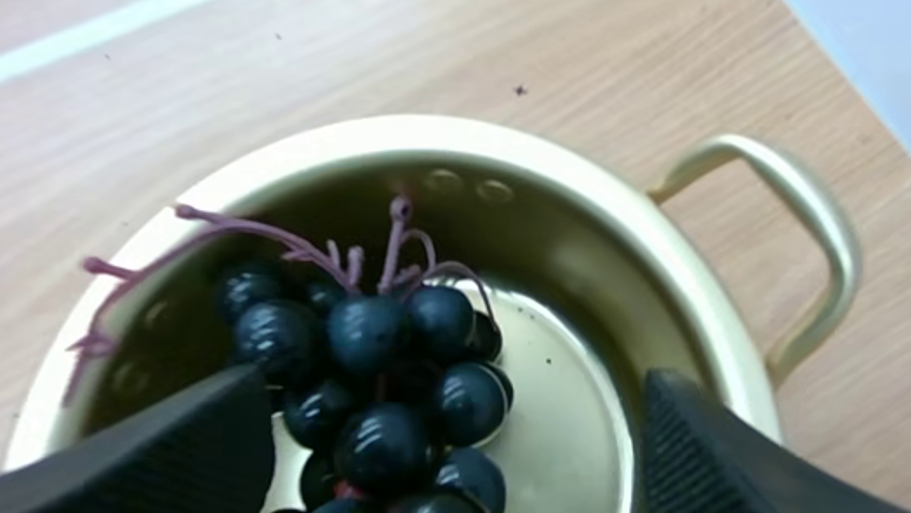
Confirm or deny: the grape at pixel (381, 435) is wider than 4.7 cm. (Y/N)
N
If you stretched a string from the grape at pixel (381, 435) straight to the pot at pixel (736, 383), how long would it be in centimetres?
The distance is about 7.9 cm.
